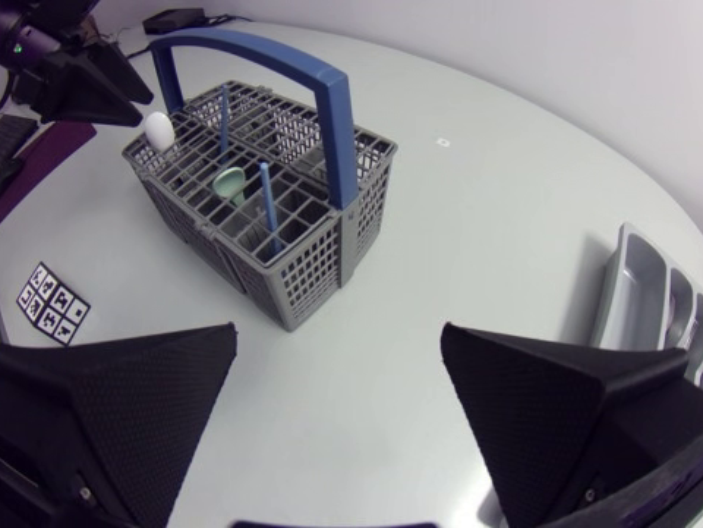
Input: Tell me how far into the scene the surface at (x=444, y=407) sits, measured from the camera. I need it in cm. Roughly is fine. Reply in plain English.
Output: The estimated depth of the surface at (x=444, y=407) from the camera is 26 cm.
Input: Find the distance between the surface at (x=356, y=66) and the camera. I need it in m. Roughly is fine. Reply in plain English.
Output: From the lens, the surface at (x=356, y=66) is about 0.56 m away.
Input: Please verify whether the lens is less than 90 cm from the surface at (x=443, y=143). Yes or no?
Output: Yes.
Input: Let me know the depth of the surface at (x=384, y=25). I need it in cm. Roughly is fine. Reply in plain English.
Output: The distance between the lens and the surface at (x=384, y=25) is 59 cm.
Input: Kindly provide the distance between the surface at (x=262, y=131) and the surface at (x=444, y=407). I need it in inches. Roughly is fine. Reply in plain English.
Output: The distance of the surface at (x=262, y=131) from the surface at (x=444, y=407) is about 11 in.
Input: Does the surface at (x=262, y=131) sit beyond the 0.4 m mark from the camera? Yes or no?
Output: No.
